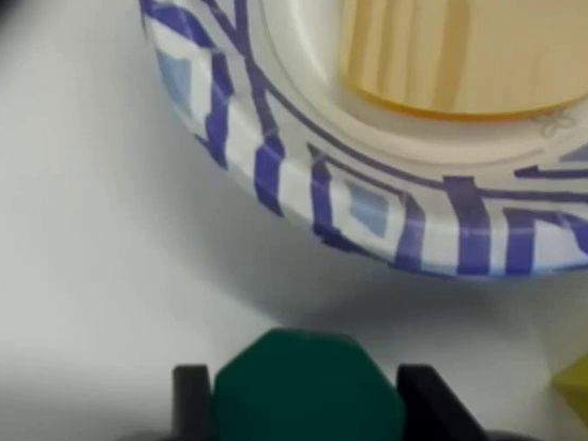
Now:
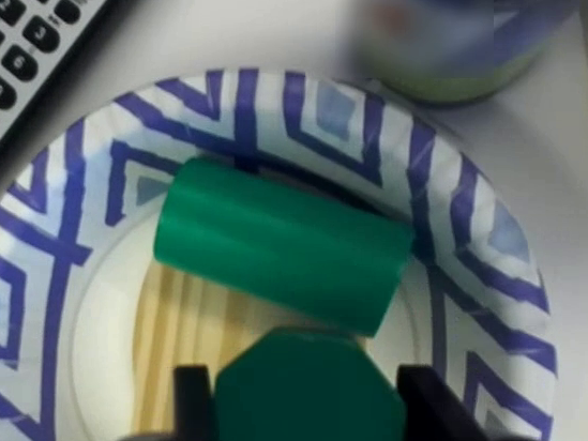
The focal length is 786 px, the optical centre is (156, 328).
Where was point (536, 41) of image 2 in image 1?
out of view
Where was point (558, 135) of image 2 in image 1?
out of view
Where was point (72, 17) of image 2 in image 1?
out of view
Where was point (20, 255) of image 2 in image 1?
out of view
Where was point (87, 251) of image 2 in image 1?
out of view
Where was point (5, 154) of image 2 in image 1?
out of view
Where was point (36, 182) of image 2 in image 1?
out of view
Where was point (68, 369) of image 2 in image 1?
out of view
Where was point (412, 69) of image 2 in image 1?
out of view
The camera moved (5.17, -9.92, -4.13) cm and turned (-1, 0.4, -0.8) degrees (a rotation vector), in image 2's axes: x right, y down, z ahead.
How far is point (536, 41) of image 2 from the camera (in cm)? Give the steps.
In image 1: out of view, so can't triangulate
Depth ≈ 16.9 cm
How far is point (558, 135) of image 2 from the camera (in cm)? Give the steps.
In image 1: out of view, so can't triangulate
Depth ≈ 21.4 cm
